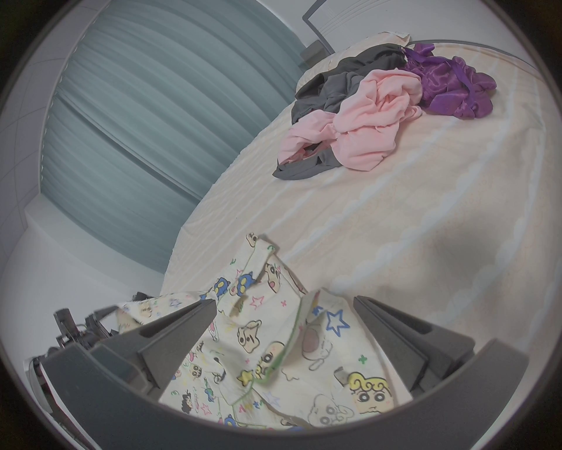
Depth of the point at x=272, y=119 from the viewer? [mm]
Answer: About 1152 millimetres.
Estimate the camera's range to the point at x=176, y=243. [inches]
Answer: The camera is 43.6 inches from the point at x=176, y=243.
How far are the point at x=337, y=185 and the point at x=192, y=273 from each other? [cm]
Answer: Approximately 52.8 centimetres.
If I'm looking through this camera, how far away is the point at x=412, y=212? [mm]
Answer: Maybe 125 millimetres.
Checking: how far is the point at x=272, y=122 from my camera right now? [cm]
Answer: It's roughly 83.3 centimetres from the lens.
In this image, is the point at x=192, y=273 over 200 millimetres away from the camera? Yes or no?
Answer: yes
